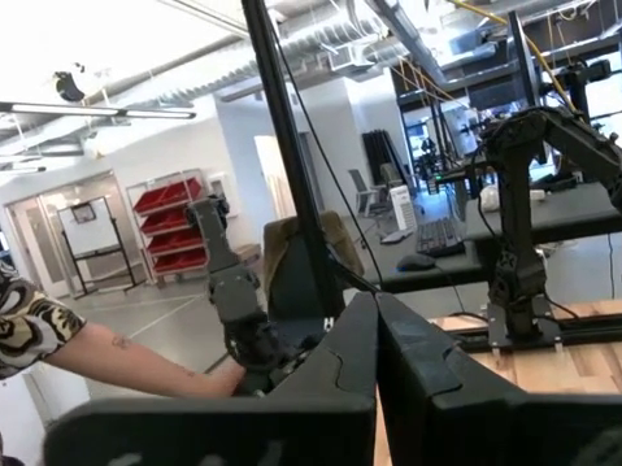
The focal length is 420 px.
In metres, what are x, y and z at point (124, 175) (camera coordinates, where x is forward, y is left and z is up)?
(6.135, 2.638, 0.807)

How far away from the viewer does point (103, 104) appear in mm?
5452

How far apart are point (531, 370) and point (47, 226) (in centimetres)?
654.2

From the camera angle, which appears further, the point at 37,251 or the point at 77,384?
the point at 37,251

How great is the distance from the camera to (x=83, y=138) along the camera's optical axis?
19.628 ft

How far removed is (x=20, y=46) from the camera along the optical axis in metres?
4.144

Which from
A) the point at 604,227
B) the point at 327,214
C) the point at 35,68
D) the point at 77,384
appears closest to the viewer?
the point at 604,227

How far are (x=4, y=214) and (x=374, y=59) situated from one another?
17.256 feet

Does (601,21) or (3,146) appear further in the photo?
(3,146)

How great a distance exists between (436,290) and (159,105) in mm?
5547

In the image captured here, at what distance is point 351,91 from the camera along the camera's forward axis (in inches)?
229.04

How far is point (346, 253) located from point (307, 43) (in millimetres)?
3329

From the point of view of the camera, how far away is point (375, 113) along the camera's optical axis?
18.987ft

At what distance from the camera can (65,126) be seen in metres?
5.845

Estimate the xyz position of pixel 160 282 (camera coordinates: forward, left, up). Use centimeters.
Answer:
(644.4, 224.3, -74.4)

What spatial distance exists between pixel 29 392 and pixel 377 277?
2509mm

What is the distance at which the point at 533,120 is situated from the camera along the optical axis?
0.598 m

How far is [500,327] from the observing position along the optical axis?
0.808 metres

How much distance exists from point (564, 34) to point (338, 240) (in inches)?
183.74

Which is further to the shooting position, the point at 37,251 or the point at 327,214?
the point at 37,251

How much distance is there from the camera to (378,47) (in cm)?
553.0

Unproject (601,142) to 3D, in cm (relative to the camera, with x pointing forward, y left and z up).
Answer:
(52.6, -38.1, 11.9)

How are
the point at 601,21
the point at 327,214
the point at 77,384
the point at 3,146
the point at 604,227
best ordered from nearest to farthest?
1. the point at 604,227
2. the point at 327,214
3. the point at 77,384
4. the point at 601,21
5. the point at 3,146
